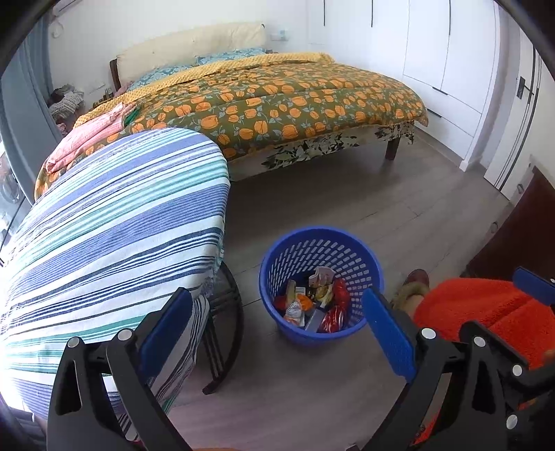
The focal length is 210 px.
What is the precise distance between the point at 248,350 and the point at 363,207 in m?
0.72

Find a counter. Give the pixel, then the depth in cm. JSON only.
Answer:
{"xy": [104, 236], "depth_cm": 20.9}

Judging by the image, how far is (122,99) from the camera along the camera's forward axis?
0.78m

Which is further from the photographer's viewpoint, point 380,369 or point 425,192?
point 425,192

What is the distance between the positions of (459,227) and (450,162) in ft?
2.57

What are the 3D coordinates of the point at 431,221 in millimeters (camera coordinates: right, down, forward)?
(737, -51, 819)

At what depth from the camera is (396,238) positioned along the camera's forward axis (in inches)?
30.18

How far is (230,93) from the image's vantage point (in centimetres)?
56.0

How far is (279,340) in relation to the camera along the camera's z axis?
1.832 feet

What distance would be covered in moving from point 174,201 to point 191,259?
9.7 cm

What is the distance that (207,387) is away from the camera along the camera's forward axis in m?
0.45

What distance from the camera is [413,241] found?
0.75 metres

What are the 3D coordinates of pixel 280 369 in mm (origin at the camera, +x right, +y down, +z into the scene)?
(9, 381, 504)

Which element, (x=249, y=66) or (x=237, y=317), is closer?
(x=237, y=317)

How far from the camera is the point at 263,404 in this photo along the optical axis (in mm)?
438

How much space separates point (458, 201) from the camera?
0.91 m

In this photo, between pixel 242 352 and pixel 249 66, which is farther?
pixel 249 66

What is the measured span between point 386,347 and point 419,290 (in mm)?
637
